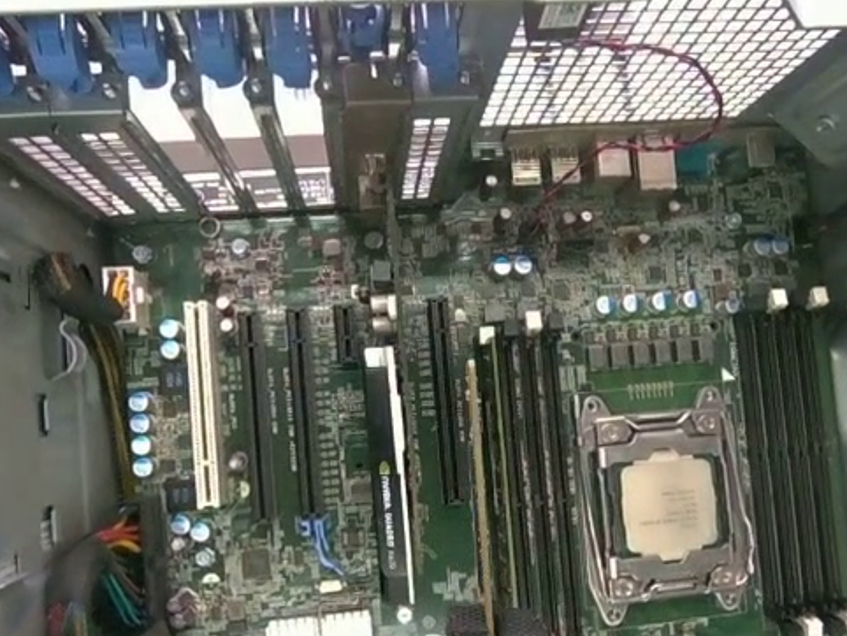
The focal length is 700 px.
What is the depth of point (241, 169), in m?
0.254
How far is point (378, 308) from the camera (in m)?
0.249
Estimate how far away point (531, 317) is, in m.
0.298
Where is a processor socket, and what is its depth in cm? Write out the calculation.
Pixel: (663, 501)
Opposite edges: (651, 414), (676, 596)
Size in pixels = sqrt((676 - 651)**2 + (596 - 414)**2) = 184 px
Real size ~ 8.3 cm
Distance = focal length * real size / size in pixels = 700 * 8.3 / 184 = 31.6 cm
